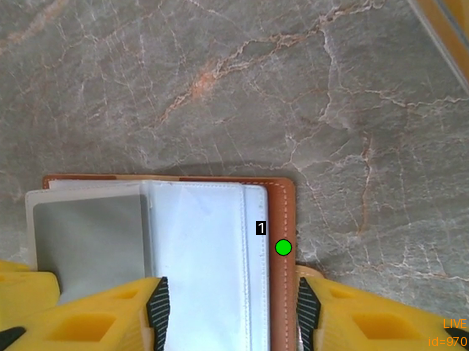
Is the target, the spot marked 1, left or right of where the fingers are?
Right.
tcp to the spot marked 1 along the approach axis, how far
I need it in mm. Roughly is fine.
50 millimeters.
